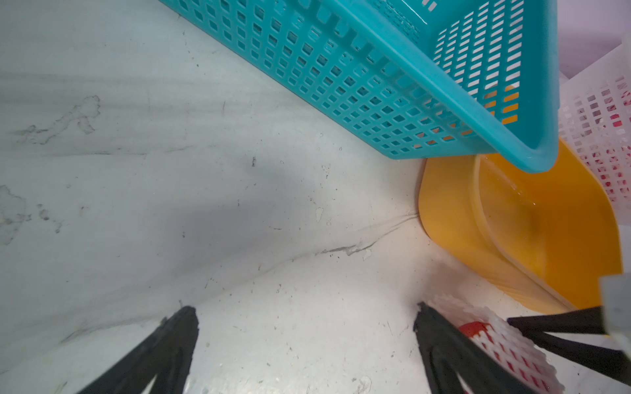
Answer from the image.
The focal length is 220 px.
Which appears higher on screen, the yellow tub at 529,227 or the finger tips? In the image, the yellow tub at 529,227 appears higher than the finger tips.
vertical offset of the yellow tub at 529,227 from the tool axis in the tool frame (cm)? For the arm to point straight at the yellow tub at 529,227, its up/down shift in gripper coordinates is 8.2 cm down.
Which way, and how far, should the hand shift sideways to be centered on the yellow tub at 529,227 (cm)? Centering the tool tip on the yellow tub at 529,227 calls for a sideways translation of 29.1 cm to the right.
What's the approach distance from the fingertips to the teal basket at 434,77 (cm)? The forward offset of the teal basket at 434,77 from the gripper's fingertips along the approach axis is 5.1 cm.
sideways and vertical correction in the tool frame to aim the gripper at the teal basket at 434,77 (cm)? The sideways and vertical offset from the gripper's axis to the teal basket at 434,77 is 5.7 cm to the right and 8.7 cm up.
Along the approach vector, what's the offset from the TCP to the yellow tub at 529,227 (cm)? In the gripper's forward direction, the gap from the tips to the yellow tub at 529,227 measures 18.1 cm.
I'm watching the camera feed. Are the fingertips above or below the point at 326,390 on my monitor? In the image, the fingertips are above the point at 326,390.
